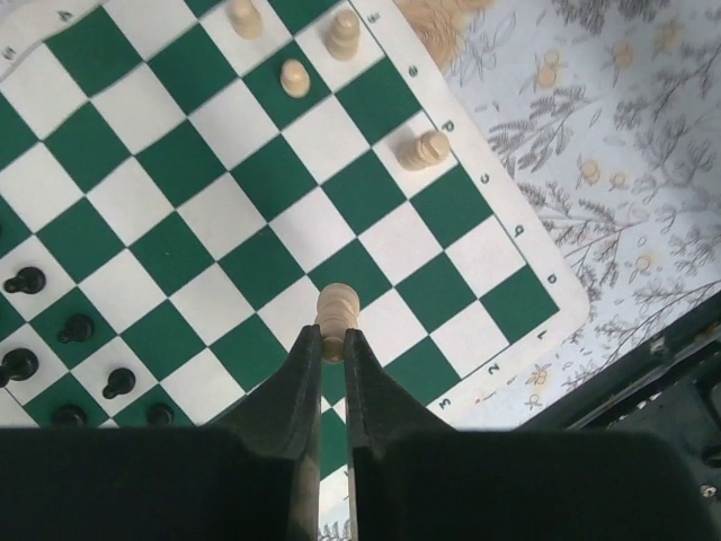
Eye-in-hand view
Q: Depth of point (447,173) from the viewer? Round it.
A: Roughly 29 cm.
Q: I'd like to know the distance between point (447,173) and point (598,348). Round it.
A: It comes to 15 cm.
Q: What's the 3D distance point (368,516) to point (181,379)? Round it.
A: 26 cm or so.
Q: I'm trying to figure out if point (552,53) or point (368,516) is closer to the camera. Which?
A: Point (368,516), by the look of it.
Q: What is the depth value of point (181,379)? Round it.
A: It's 29 cm away.
